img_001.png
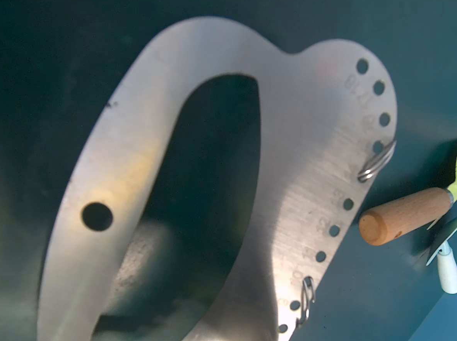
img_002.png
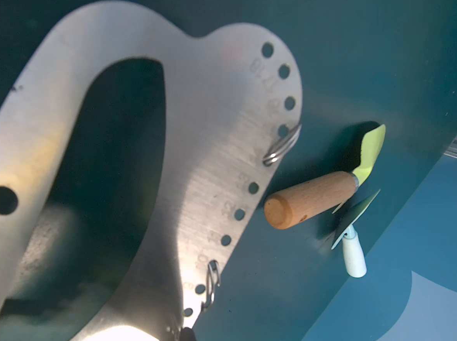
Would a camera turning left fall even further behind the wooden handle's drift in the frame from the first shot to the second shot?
No.
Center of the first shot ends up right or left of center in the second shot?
Left.
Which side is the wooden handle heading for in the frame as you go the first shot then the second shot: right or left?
Left.
